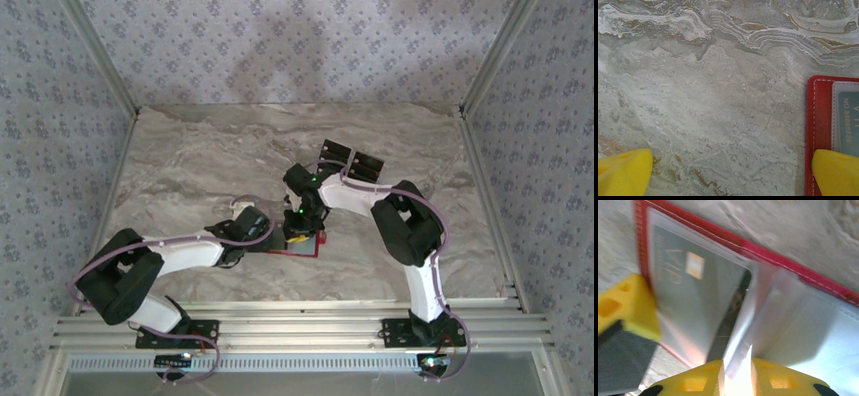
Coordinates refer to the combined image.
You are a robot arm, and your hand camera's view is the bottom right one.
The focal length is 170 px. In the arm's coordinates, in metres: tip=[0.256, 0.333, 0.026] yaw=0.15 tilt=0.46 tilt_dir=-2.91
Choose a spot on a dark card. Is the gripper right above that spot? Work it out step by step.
Dark card: at (690, 286)
Where the gripper would land: (744, 355)
Offset right in the picture ≈ -0.032 m
Offset up in the picture ≈ 0.040 m
Picture right, in the arm's axes = (cos(yaw), sin(yaw)) = (cos(0.15), sin(0.15)) = (0.989, 0.149)
Picture up, in the arm's axes = (-sin(yaw), cos(yaw)) = (-0.149, 0.989)
Move = offset right × picture right + offset up × picture up = -0.032 × (0.989, 0.149) + 0.040 × (-0.149, 0.989) = (-0.038, 0.035) m
Target = tip + move = (0.256, 0.333) + (-0.038, 0.035) = (0.218, 0.368) m
Length of the move = √((-0.038)² + 0.035²) = 0.052 m
Lined up (within 0.02 m)? 0.052 ≥ 0.02, so no
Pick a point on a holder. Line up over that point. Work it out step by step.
Holder: at (795, 271)
Where the gripper would land: (744, 355)
Offset right in the picture ≈ 0.022 m
Offset up in the picture ≈ 0.054 m
Picture right, in the arm's axes = (cos(yaw), sin(yaw)) = (cos(0.15), sin(0.15)) = (0.989, 0.149)
Picture up, in the arm's axes = (-sin(yaw), cos(yaw)) = (-0.149, 0.989)
Move = offset right × picture right + offset up × picture up = 0.022 × (0.989, 0.149) + 0.054 × (-0.149, 0.989) = (0.014, 0.057) m
Target = tip + move = (0.256, 0.333) + (0.014, 0.057) = (0.270, 0.390) m
Length of the move = √(0.014² + 0.057²) = 0.059 m
Lined up already (within 0.02 m)? 0.059 ≥ 0.02, so no
